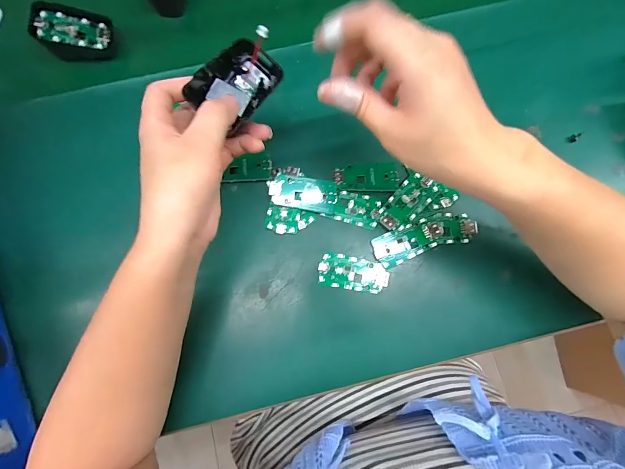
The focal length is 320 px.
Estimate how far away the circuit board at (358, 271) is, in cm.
29.8
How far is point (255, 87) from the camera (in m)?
0.228
